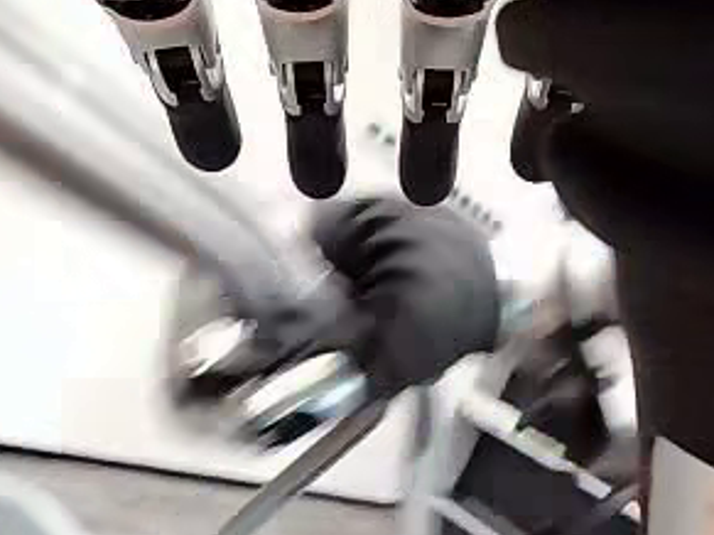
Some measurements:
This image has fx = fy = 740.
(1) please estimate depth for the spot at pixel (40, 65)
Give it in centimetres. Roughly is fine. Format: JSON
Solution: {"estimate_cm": 15}
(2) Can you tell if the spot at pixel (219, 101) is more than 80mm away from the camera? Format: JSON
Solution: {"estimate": true}
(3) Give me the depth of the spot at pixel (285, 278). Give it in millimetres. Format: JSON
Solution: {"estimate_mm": 227}
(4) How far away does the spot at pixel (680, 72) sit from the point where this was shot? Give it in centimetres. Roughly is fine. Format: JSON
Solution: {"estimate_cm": 7}
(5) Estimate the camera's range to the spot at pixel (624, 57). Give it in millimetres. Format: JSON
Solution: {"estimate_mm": 70}
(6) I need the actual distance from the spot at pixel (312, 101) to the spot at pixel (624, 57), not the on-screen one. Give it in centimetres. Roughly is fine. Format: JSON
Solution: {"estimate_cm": 14}
